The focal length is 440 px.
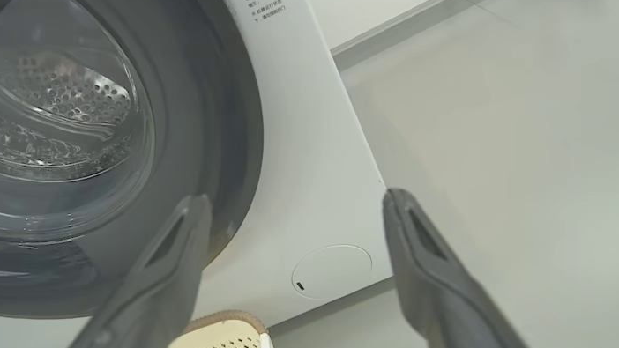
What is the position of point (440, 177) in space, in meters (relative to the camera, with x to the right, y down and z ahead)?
(0.213, 0.005, 0.718)

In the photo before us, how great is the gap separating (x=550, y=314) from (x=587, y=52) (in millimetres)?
525

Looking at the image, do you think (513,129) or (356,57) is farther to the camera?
(356,57)

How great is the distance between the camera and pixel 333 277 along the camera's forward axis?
577mm

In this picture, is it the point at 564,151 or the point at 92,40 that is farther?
the point at 564,151

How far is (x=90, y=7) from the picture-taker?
0.967ft

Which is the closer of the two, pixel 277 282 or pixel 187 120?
pixel 187 120

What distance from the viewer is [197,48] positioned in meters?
0.308

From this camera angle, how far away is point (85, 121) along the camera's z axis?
0.419m

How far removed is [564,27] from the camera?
2.848 feet

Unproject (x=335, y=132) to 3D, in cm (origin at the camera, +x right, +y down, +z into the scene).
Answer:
(2.6, -4.1, 43.4)

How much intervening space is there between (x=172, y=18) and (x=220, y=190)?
0.153 m

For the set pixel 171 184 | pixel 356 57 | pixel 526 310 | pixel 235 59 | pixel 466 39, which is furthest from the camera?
pixel 356 57

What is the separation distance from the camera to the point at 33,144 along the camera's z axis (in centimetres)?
42.6

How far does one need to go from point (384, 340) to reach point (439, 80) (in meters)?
0.559

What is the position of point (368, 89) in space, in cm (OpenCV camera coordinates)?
(13.5, -19.3, 99.6)

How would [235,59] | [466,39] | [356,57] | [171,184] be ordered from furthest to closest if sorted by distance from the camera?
[356,57] → [466,39] → [171,184] → [235,59]

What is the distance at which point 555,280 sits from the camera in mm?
530

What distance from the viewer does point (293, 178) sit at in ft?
1.511

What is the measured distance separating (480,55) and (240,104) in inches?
28.96

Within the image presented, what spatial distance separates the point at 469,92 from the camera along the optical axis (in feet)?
2.759

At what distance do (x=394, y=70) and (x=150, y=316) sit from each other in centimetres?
99.3

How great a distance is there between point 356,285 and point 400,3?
711 mm
